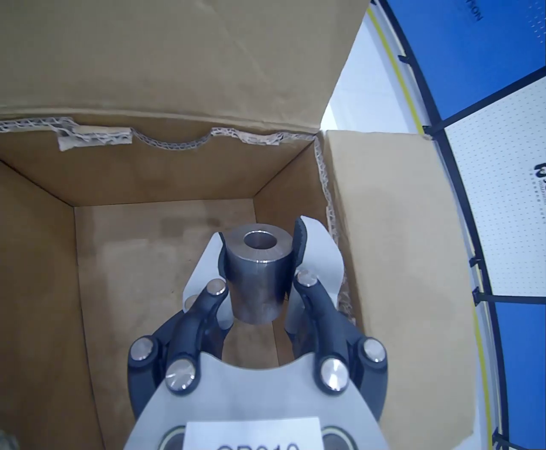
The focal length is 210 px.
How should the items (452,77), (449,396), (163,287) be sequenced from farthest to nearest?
(452,77)
(163,287)
(449,396)

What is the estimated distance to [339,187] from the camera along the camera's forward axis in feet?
0.545

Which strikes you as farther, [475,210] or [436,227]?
[475,210]

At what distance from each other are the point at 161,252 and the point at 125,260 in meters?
0.041

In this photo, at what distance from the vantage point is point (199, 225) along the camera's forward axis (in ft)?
0.925

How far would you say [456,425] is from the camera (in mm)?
162

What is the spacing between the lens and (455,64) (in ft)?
4.651

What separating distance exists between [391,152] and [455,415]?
243 mm

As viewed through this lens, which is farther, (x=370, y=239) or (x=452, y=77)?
(x=452, y=77)

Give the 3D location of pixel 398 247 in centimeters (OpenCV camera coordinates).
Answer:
(11.1, 1.9, 17.0)

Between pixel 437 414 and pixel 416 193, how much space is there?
190 millimetres

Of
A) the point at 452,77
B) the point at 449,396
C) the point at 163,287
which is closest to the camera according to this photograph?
the point at 449,396

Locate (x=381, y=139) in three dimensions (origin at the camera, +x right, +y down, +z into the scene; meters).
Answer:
(0.107, -0.079, 0.186)

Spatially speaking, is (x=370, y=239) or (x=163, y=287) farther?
(x=163, y=287)

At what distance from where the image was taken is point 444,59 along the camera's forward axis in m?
1.471

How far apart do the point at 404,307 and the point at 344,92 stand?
1625mm

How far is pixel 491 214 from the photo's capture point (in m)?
1.499

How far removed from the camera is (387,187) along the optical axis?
7.02 inches

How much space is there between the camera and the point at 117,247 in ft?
0.812

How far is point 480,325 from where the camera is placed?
1.624m

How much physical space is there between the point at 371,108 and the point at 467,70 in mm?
818

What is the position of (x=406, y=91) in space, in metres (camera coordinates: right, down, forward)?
(1.217, -1.157, 1.686)

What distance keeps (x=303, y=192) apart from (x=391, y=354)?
15.1cm
